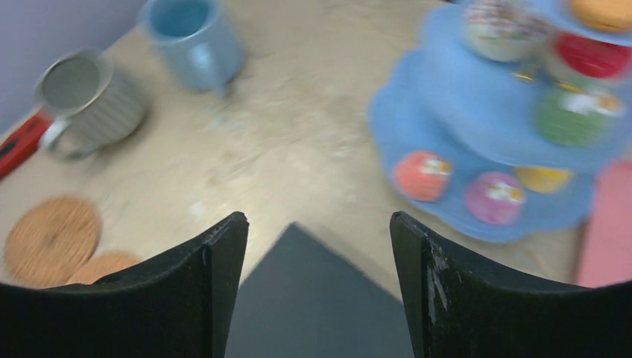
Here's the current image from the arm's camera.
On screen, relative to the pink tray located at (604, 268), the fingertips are higher.
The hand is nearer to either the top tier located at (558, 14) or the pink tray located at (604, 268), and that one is the top tier.
